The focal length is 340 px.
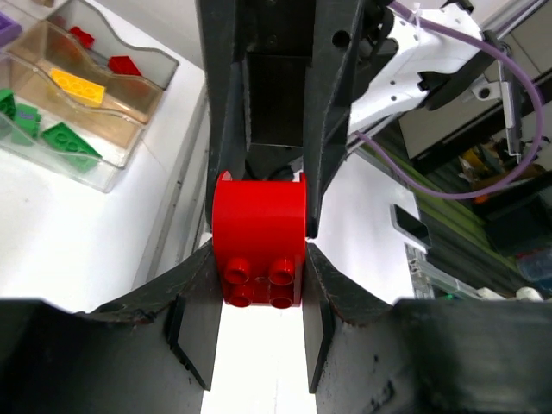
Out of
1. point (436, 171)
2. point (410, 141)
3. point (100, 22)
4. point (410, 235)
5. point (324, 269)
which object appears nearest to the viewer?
point (324, 269)

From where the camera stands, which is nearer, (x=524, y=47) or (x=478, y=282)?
(x=524, y=47)

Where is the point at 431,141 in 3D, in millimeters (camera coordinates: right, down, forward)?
(1572, -698, 3402)

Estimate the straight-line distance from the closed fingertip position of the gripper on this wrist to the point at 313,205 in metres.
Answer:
0.029

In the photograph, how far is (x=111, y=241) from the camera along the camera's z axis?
403 mm

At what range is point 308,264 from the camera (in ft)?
0.375

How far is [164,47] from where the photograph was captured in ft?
2.057

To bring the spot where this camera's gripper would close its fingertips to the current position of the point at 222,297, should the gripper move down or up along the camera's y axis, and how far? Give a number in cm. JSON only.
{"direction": "down", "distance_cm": 1.8}

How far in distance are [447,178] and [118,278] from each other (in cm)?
427.2

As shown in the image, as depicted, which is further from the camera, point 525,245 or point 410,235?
point 525,245

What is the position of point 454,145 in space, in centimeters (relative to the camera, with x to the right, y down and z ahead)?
(175.3, -63.8, 331.1)

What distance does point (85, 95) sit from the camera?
0.447 meters

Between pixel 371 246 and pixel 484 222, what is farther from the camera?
pixel 484 222

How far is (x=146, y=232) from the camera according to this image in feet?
1.432

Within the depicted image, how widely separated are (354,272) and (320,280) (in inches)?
23.02

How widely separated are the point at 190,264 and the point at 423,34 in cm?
34.4

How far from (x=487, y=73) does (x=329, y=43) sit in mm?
806

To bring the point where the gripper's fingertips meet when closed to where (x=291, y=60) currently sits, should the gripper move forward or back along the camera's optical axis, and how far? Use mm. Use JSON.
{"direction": "forward", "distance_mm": 20}

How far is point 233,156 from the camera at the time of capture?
0.535 ft

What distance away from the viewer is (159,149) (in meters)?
0.513

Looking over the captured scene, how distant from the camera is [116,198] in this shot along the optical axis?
0.432 m

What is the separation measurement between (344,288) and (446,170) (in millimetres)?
4585

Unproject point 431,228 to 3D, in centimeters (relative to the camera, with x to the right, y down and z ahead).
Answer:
(142.9, 17.3, 309.7)

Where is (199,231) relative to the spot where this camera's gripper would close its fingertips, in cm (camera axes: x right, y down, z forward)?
(-10.4, 1.4, 34.0)

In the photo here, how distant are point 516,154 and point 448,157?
10.273 ft

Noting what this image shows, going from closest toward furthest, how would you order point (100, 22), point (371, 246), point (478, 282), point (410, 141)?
point (100, 22), point (371, 246), point (478, 282), point (410, 141)

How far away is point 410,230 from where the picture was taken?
0.854m
